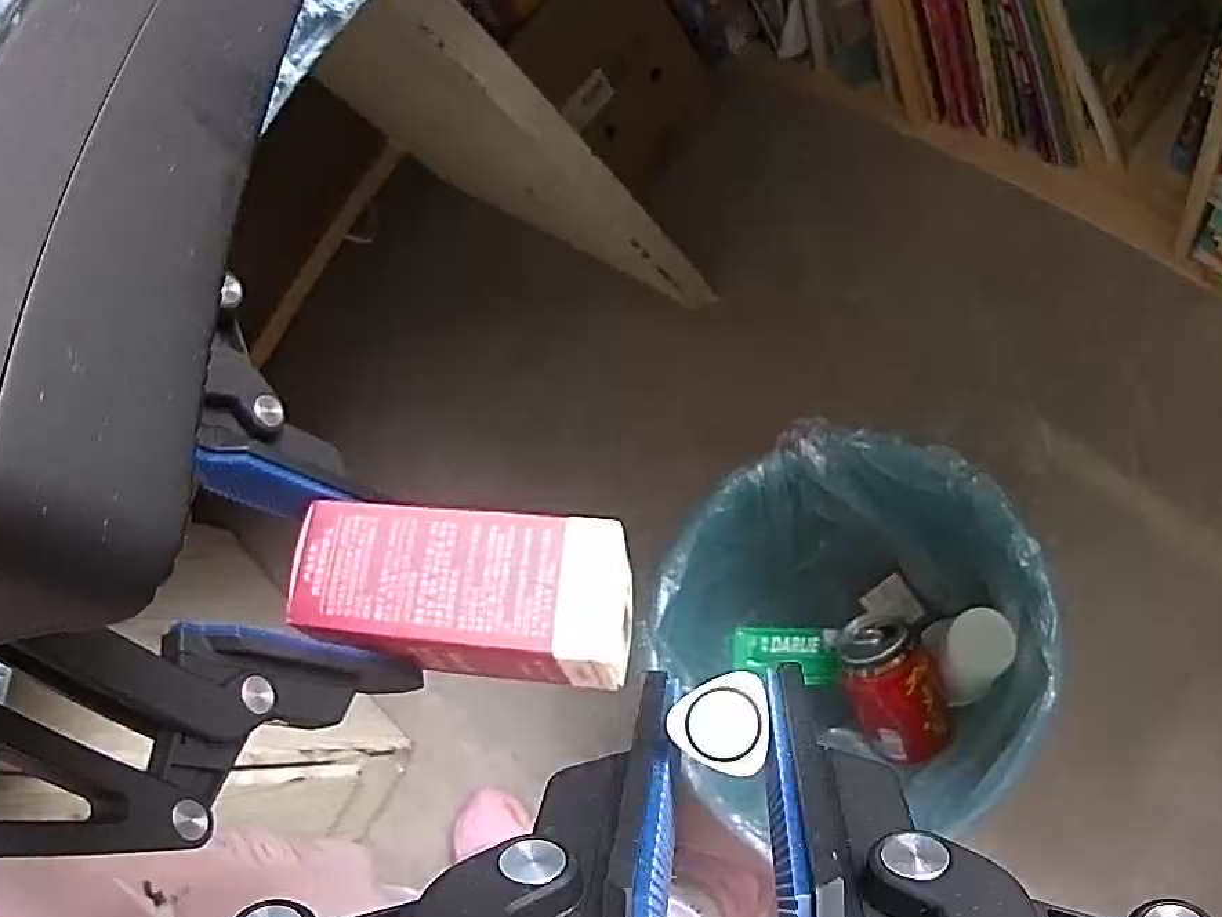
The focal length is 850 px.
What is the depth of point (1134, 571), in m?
0.661
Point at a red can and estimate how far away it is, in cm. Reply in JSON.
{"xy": [898, 696], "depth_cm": 56.7}
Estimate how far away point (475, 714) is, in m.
0.824
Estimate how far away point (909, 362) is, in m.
0.761
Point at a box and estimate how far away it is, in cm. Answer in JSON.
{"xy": [463, 593], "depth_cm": 15.6}
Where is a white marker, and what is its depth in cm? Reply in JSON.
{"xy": [721, 724], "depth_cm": 12.0}
